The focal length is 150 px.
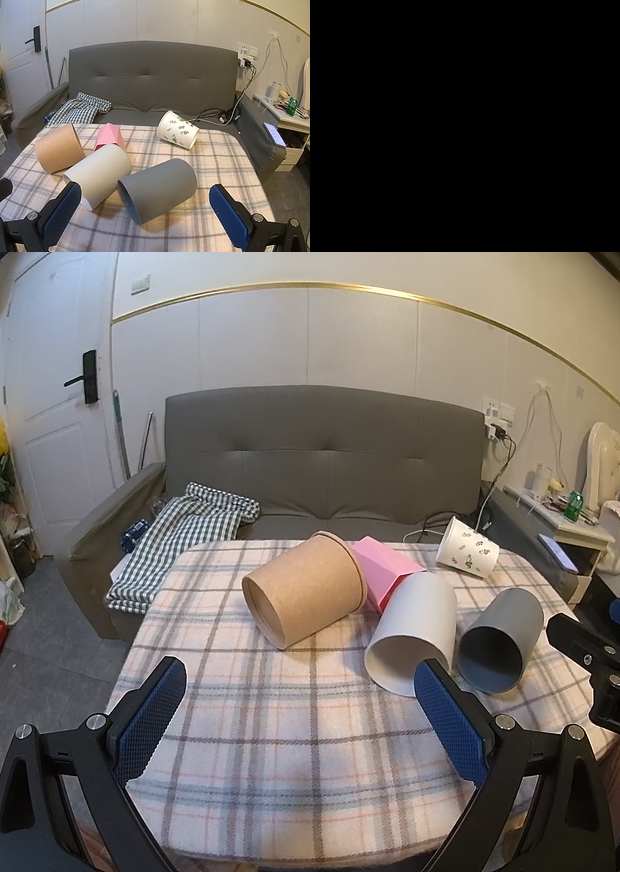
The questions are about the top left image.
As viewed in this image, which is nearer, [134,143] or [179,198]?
[179,198]

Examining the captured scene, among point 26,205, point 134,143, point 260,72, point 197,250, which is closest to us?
point 197,250

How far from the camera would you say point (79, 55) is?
908 millimetres

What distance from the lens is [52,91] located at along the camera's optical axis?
922 millimetres

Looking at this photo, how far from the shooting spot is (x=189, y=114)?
0.969 meters

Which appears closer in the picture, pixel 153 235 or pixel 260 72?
pixel 153 235

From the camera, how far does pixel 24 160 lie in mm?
276

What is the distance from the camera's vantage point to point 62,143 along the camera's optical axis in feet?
0.791

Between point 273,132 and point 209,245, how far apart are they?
0.630 m

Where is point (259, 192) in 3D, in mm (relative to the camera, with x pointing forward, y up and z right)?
(235, -126, 212)

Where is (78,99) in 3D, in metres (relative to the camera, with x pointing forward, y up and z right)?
(0.935, 0.188, -0.508)

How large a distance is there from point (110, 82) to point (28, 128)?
1.954 ft

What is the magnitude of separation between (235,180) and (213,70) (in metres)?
0.763

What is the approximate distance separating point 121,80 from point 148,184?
34.12 inches

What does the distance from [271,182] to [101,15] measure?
1.708 metres

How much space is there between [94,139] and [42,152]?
159mm

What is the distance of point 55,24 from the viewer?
854 mm

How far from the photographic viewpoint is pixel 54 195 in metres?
0.213

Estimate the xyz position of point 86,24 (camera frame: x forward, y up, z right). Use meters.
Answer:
(0.866, 0.761, -0.483)

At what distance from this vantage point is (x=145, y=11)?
0.809 metres

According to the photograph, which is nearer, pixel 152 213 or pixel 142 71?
pixel 152 213

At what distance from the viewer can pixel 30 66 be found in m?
1.041

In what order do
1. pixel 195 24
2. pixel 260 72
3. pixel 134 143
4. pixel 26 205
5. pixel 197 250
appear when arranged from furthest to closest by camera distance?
pixel 260 72 → pixel 195 24 → pixel 134 143 → pixel 26 205 → pixel 197 250
